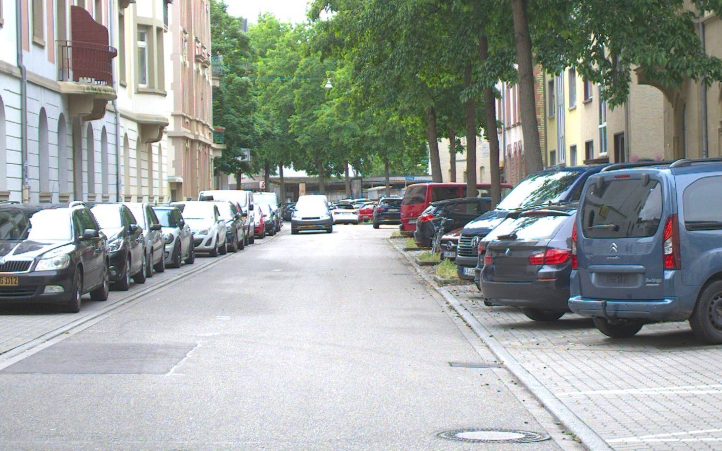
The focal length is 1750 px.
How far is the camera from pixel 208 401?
549 inches

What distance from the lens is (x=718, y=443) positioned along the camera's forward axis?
11.1m

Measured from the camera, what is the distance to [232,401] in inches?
551

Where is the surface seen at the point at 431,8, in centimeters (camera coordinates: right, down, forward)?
(162, -495, 4019)

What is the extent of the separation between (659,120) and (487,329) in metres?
29.2

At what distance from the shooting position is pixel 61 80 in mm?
40493

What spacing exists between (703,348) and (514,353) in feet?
6.53

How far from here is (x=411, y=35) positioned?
44120 millimetres

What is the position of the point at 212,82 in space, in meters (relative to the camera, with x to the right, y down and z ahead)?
(-6.74, -6.44, 79.54)

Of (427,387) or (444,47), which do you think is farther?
(444,47)

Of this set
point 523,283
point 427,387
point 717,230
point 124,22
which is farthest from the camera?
point 124,22

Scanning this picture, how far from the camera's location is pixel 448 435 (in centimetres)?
1181

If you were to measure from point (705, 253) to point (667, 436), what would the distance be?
568 cm

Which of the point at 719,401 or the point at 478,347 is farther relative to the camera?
the point at 478,347

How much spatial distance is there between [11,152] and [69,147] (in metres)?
5.75

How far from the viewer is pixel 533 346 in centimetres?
1903

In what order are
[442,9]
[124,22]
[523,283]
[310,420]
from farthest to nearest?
1. [124,22]
2. [442,9]
3. [523,283]
4. [310,420]

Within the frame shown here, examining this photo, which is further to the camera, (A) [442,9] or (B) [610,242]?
(A) [442,9]

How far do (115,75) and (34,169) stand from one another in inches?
316

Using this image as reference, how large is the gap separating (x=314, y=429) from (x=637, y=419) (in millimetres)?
2346

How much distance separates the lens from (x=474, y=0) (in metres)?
37.5

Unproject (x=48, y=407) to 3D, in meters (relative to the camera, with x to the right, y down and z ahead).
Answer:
(-2.38, 1.38, 13.44)

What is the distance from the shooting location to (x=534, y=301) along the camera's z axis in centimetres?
2028
